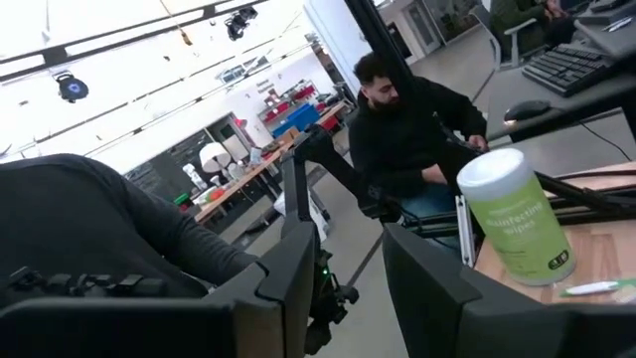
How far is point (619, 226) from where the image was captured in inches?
21.08

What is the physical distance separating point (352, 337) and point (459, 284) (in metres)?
2.073

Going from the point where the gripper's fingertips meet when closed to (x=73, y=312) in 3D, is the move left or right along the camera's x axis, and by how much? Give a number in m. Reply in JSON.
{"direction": "left", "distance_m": 0.037}

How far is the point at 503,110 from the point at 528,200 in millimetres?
710

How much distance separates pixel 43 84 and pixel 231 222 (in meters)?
2.757

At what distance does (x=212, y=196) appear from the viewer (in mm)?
3111

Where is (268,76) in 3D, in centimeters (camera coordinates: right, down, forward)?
(-79.6, -169.0, 524.1)

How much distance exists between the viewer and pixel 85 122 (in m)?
4.066

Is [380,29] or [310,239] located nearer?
[310,239]

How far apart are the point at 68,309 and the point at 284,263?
44mm

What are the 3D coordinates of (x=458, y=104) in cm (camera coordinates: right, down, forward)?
(64.6, -34.6, 147.8)

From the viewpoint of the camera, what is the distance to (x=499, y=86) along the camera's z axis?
131.7 centimetres

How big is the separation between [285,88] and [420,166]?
439.4cm

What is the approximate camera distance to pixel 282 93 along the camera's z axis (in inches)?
208.42

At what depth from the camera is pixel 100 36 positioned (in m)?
2.071

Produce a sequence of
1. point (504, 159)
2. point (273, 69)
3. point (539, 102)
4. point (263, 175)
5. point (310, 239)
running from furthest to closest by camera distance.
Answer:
point (273, 69) > point (263, 175) > point (539, 102) > point (504, 159) > point (310, 239)

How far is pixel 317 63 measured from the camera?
17.838 ft

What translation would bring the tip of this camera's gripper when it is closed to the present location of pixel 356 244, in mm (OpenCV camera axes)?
(332, 550, 2776)

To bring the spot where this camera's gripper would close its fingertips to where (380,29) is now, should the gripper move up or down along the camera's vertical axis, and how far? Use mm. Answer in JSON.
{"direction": "up", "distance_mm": 300}

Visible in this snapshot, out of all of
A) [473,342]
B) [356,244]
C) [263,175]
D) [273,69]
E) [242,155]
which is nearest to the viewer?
[473,342]

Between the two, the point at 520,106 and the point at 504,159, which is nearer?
the point at 504,159

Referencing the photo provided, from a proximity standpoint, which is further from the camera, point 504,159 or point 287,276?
point 504,159

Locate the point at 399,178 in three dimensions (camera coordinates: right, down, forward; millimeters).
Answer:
(325, -7, 1282)

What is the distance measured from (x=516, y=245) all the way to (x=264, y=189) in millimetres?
3306

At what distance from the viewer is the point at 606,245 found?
521 millimetres

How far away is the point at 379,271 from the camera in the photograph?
7.657 feet

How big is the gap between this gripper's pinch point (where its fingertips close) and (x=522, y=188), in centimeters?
46.5
